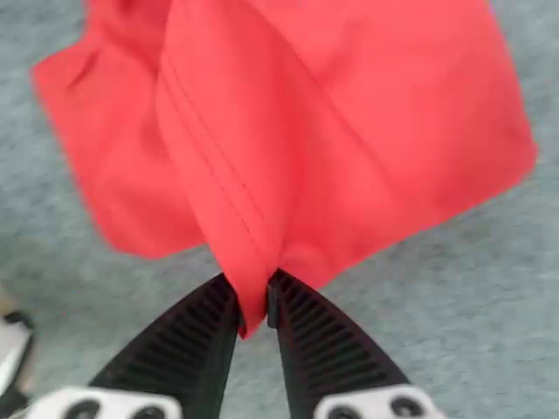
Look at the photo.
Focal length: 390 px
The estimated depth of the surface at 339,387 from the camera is 0.08 meters.
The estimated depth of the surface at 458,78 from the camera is 0.20 meters.
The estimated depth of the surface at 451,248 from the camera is 0.26 meters.
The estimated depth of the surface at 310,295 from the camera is 0.12 meters.
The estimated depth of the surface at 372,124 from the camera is 0.21 meters.
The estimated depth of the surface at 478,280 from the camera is 0.27 meters.
